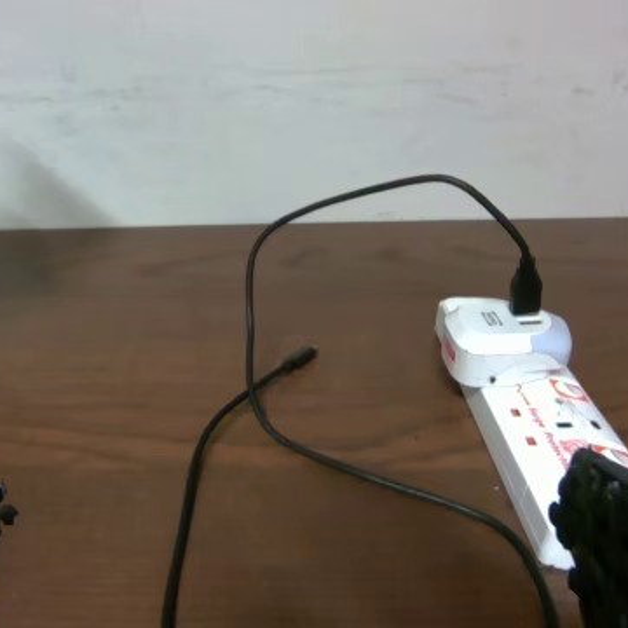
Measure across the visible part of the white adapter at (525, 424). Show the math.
Physical span ≈ 6.5 cm
Edge pixels: (485, 444), (586, 396)
Span in the image = √((586 - 485)² + (444 - 396)²) = 112 px
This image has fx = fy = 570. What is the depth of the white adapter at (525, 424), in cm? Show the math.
Depth = focal length · physical span / span in the image = 570 · 6.5 / 112 = 33.1 cm
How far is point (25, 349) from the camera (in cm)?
43.0
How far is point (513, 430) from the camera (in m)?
0.306
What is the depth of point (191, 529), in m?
0.288
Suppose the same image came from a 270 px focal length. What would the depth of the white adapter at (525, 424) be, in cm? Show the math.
Depth = focal length · physical span / span in the image = 270 · 6.5 / 112 = 15.7 cm
